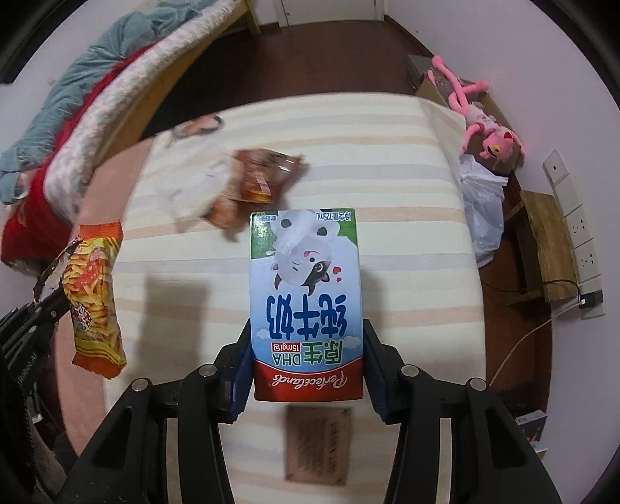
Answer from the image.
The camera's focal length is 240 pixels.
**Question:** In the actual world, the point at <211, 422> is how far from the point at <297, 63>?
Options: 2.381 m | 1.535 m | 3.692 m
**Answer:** 1.535 m

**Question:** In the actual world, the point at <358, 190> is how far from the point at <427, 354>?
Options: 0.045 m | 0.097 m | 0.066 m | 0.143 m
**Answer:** 0.143 m

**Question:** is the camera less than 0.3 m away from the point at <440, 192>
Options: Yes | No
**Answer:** Yes

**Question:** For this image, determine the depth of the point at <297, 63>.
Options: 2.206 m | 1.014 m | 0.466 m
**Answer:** 1.014 m

